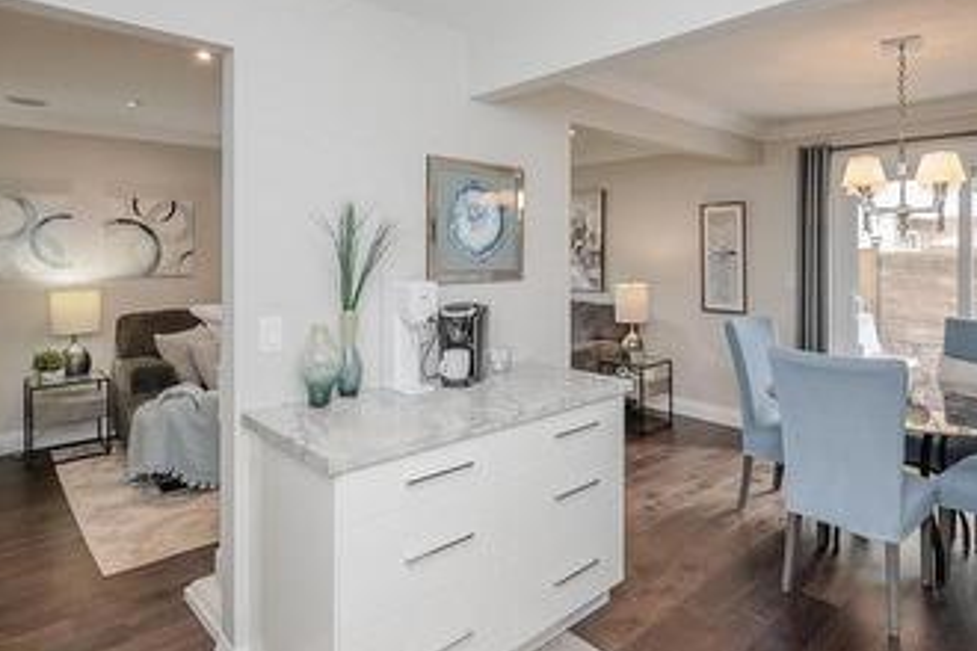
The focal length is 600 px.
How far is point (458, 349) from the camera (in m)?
2.371
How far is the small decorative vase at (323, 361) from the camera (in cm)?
207.4
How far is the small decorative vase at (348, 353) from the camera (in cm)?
218.6
